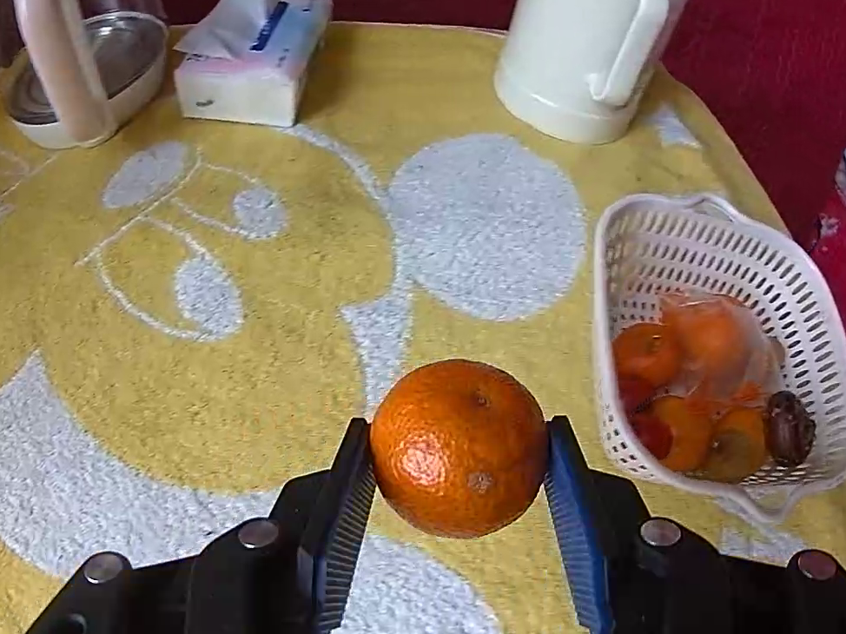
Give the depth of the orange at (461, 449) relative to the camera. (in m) Roughly 0.100 meters.
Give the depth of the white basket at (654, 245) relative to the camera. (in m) Roughly 0.299 meters.
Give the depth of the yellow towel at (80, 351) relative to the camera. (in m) Roughly 0.243 meters.
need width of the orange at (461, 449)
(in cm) Roughly 3.7 centimeters.
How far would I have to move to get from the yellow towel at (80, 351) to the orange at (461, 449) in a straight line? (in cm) Roughly 25.6 centimeters.
